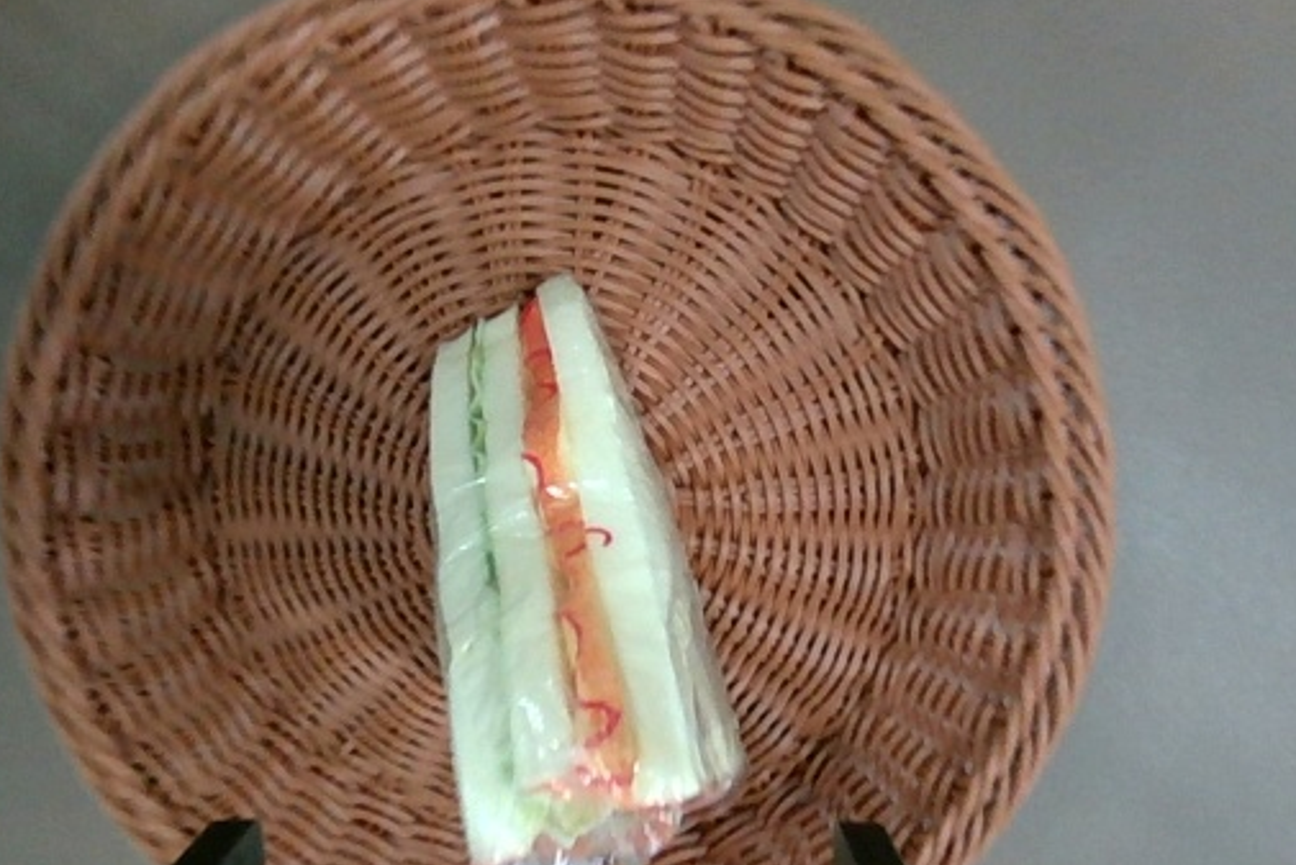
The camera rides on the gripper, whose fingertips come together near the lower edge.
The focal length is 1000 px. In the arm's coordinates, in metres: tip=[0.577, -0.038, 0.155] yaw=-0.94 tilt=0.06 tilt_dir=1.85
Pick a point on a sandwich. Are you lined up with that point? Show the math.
Sandwich: at (560, 625)
Spot straight below the gripper: (575, 771)
Error right in the picture ≈ -0.004 m
Error up in the picture ≈ 0.024 m
Picture right, in the arm's axes = (cos(yaw), sin(yaw)) = (cos(-0.94), sin(-0.94)) = (0.590, -0.808)
Picture up, in the arm's axes = (-sin(yaw), cos(yaw)) = (0.808, 0.590)
Move = error right × picture right + error up × picture up = -0.004 × (0.590, -0.808) + 0.024 × (0.808, 0.590) = (0.017, 0.017) m
Target = tip + move = (0.577, -0.038) + (0.017, 0.017) = (0.594, -0.021) m
Length of the move = √(0.017² + 0.017²) = 0.024 m
Lined up (within 0.02 m)? 0.024 ≥ 0.02, so no
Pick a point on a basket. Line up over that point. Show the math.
Basket: at (881, 224)
Spot straight below the gripper: (575, 771)
Error right in the picture ≈ 0.073 m
Error up in the picture ≈ 0.114 m
Picture right, in the arm's axes = (cos(yaw), sin(yaw)) = (cos(-0.94), sin(-0.94)) = (0.590, -0.808)
Picture up, in the arm's axes = (-sin(yaw), cos(yaw)) = (0.808, 0.590)
Move = error right × picture right + error up × picture up = 0.073 × (0.590, -0.808) + 0.114 × (0.808, 0.590) = (0.135, 0.008) m
Target = tip + move = (0.577, -0.038) + (0.135, 0.008) = (0.712, -0.030) m
Length of the move = √(0.135² + 0.008²) = 0.135 m
Lined up before the move (within 0.02 m)? 0.135 ≥ 0.02, so no
